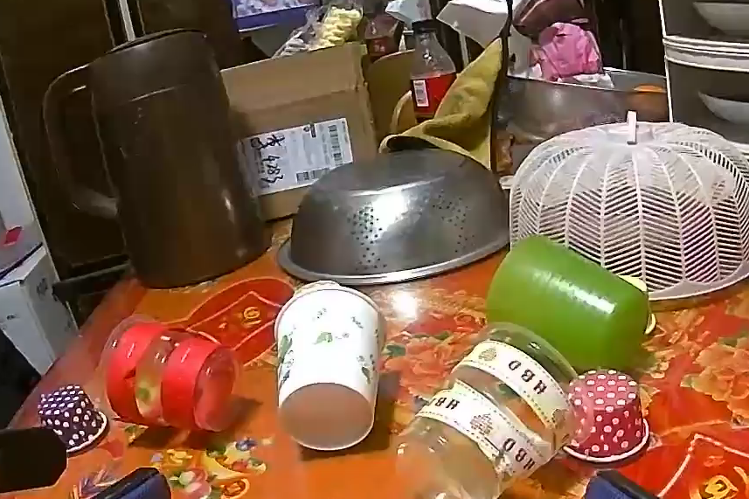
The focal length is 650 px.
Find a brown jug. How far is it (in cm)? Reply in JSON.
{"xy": [185, 208], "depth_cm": 65.0}
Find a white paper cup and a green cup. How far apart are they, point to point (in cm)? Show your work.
White paper cup: at (326, 326), depth ≈ 37.9 cm
Green cup: at (593, 315), depth ≈ 35.9 cm
Difference across the image ≈ 15.4 cm
Depth difference = 37.9 - 35.9 = 2.0 cm
Total distance = √(difference across the image² + depth difference²) = √(15.4² + 2.0²) = 15.5 cm
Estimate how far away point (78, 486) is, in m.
0.388
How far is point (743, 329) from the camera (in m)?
0.405
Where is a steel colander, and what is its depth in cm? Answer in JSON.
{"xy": [398, 216], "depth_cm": 59.4}
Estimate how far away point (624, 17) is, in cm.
117.0
